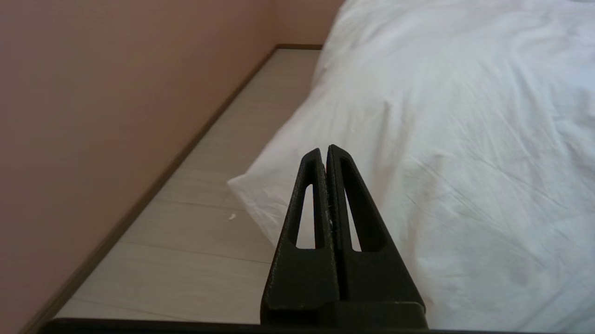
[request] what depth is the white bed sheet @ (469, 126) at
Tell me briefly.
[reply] Estimated at 41 cm.
